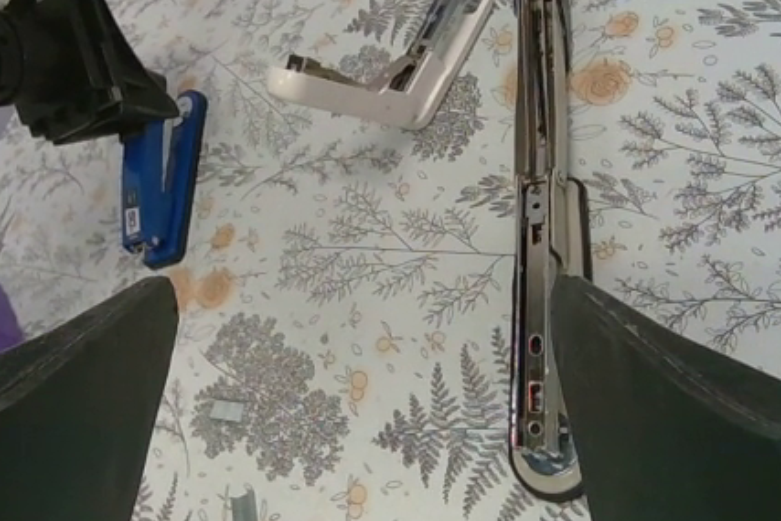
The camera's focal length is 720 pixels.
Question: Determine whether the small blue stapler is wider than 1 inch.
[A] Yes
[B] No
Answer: [A]

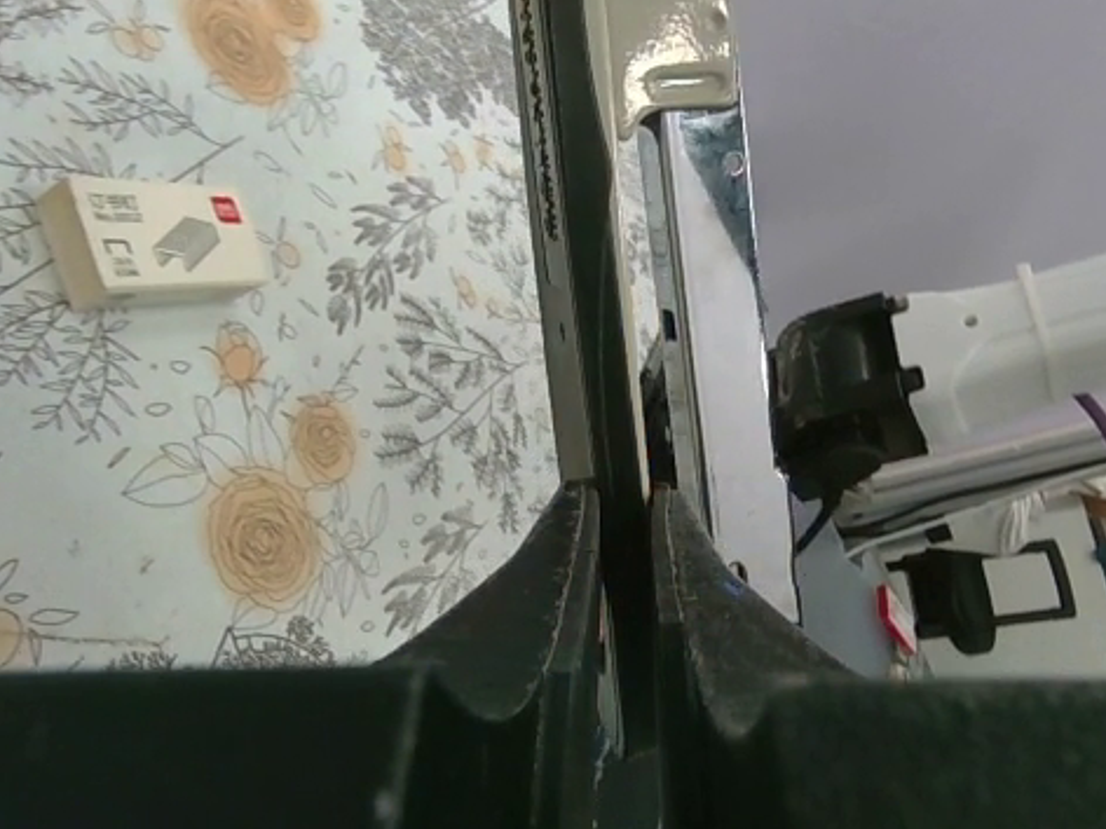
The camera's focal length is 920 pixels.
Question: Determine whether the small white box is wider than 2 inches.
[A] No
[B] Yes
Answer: [A]

